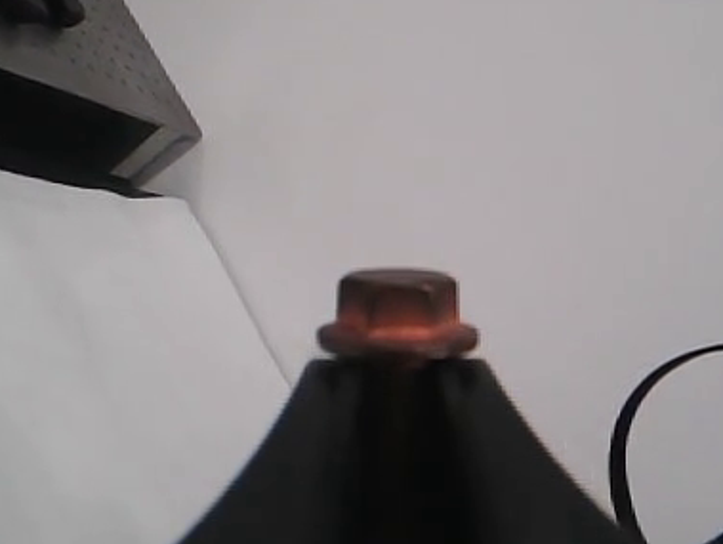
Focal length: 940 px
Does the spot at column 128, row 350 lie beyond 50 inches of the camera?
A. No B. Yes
A

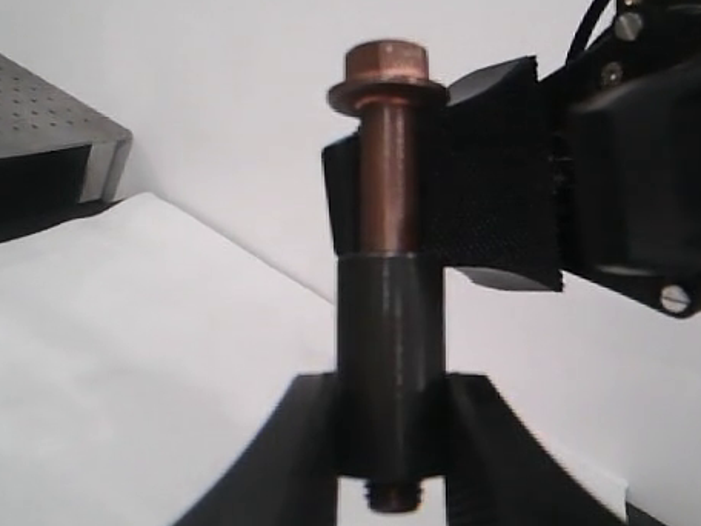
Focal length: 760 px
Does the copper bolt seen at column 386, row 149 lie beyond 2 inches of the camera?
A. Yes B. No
A

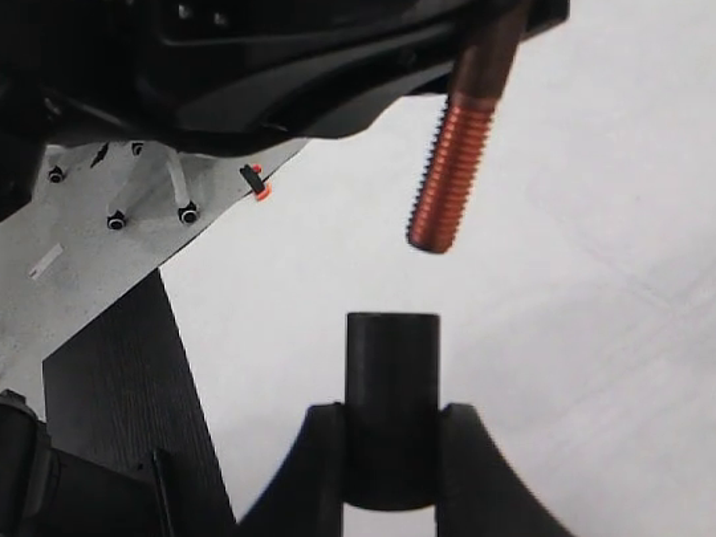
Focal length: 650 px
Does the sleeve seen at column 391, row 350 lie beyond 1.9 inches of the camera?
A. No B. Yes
B

